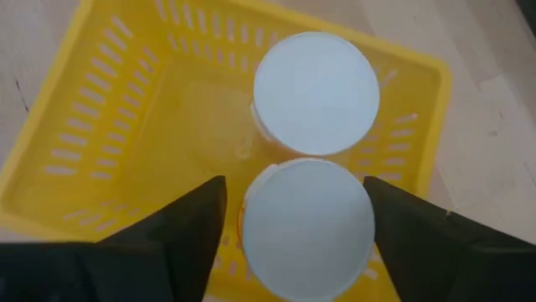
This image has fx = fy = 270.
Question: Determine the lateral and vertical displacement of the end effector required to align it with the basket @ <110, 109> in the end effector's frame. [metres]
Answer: Go 0.087 m left and 0.029 m up.

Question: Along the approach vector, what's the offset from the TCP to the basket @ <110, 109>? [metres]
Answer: Looks like 0.033 m.

